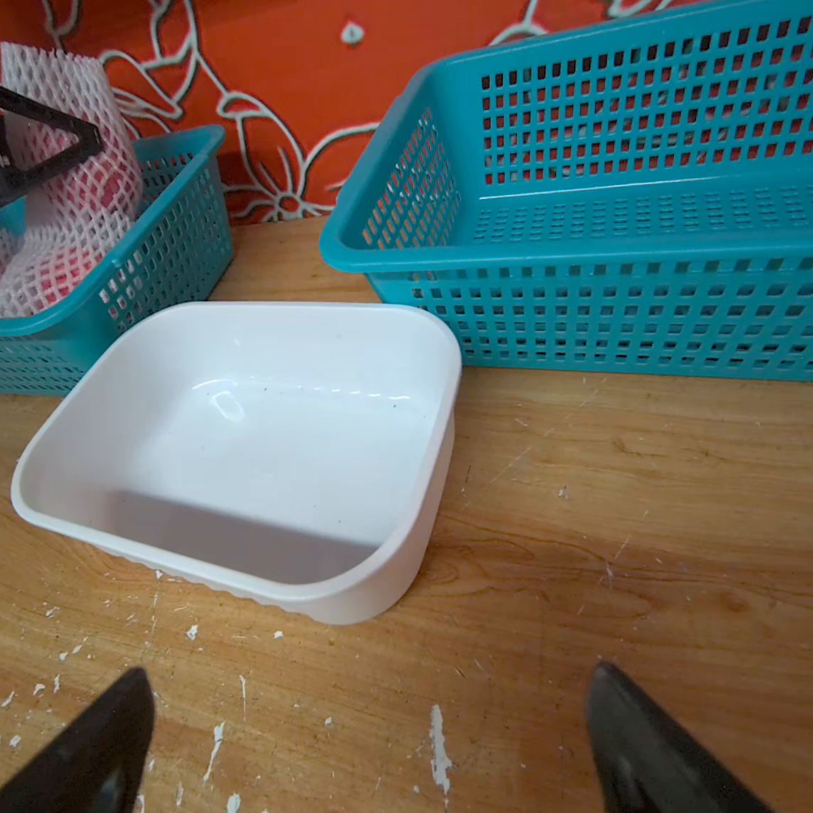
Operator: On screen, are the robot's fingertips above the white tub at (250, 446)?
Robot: No.
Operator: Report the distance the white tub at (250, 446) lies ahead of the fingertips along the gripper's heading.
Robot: The white tub at (250, 446) lies ahead of the gripper tips, along the gripper axis, by 22.7 centimetres.
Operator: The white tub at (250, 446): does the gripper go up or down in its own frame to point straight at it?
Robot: In gripper coordinates, pointing straight at the white tub at (250, 446) requires the gripper to move down.
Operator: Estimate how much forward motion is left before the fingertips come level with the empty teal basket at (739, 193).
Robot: The approach-axis offset between the TCP and the empty teal basket at (739, 193) is 33.3 centimetres.
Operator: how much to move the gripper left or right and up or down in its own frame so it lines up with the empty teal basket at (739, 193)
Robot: The in-plane displacement from the gripper axis to the empty teal basket at (739, 193) amounts to 27.4 centimetres to the right and 6.8 centimetres up.
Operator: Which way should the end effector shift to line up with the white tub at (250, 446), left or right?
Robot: Relative to my fingers, the white tub at (250, 446) is on my left.
